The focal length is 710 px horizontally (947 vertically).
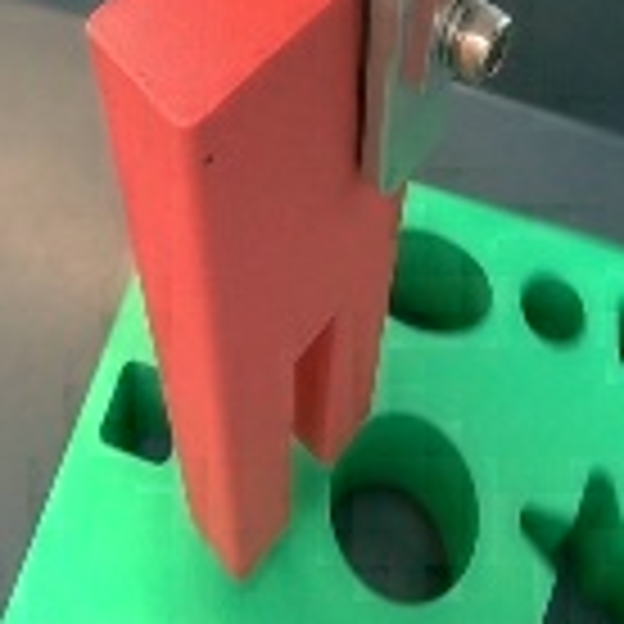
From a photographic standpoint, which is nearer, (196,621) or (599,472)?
(196,621)

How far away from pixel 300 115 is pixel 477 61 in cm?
3.0

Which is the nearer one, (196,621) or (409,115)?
(409,115)

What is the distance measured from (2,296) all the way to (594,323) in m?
0.27

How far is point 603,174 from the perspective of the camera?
391 mm

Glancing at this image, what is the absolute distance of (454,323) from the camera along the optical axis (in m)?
0.33

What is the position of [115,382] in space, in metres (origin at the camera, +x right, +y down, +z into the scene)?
(-0.074, 0.019, 0.265)

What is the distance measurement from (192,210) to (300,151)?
2.3cm

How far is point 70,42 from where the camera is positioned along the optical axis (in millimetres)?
407

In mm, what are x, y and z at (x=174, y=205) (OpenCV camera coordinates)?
(-22, -13, 112)

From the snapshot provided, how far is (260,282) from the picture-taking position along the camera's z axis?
13.5 centimetres

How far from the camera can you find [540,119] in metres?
0.41

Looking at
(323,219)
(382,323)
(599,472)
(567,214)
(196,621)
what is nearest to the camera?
(323,219)

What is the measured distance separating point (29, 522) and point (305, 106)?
0.752 ft

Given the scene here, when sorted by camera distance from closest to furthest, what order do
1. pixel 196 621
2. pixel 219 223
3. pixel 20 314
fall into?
pixel 219 223
pixel 196 621
pixel 20 314

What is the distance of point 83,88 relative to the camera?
393 millimetres

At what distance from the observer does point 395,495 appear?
30.5 cm

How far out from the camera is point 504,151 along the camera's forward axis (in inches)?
15.51

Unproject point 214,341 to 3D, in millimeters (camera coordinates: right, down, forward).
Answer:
(-18, 4, 134)

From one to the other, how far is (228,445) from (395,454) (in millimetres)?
136

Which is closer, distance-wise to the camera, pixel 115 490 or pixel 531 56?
pixel 115 490

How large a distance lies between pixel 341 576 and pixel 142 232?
145 mm

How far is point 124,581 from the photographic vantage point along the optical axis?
0.24 m
